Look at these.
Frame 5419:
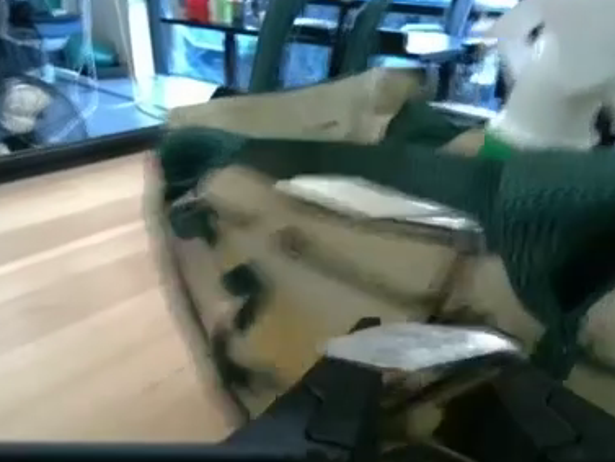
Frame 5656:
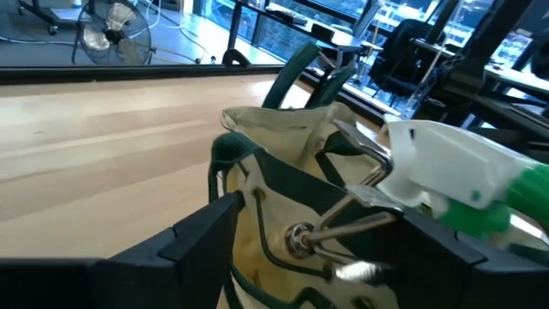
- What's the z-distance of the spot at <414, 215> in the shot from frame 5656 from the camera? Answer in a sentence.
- From where the picture was taken, the spot at <414, 215> in the shot from frame 5656 is about 3.3 in away.
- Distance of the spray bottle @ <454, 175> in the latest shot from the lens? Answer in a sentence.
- The spray bottle @ <454, 175> in the latest shot appears at a camera distance of 4.5 in.
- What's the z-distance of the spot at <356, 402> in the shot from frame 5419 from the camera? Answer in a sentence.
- Along the camera's viewing axis, the spot at <356, 402> in the shot from frame 5419 is 2.7 in out.
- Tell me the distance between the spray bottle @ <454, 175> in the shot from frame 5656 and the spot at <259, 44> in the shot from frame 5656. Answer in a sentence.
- The distance of the spray bottle @ <454, 175> in the shot from frame 5656 from the spot at <259, 44> in the shot from frame 5656 is about 173.1 in.
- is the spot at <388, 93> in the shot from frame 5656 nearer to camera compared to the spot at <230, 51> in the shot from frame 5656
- No
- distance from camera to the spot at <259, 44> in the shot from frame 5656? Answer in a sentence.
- The spot at <259, 44> in the shot from frame 5656 lies at roughly 163.5 in from the camera.
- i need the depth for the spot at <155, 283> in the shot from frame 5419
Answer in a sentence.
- In camera coordinates, the spot at <155, 283> in the shot from frame 5419 has a depth of 13.5 in.
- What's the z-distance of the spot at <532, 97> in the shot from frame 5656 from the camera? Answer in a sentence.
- Seen from the camera, the spot at <532, 97> in the shot from frame 5656 lies at a depth of 37.8 in.
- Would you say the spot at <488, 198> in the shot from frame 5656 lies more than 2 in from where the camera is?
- Yes
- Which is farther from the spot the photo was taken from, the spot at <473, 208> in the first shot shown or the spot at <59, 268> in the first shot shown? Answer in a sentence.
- Ranking the spot at <473, 208> in the first shot shown and the spot at <59, 268> in the first shot shown by depth, the farther comes out as the spot at <59, 268> in the first shot shown.
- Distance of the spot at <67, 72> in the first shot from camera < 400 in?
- Yes
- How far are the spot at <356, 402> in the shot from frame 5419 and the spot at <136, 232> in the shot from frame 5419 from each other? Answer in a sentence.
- The distance from the spot at <356, 402> in the shot from frame 5419 to the spot at <136, 232> in the shot from frame 5419 is 14.4 in.
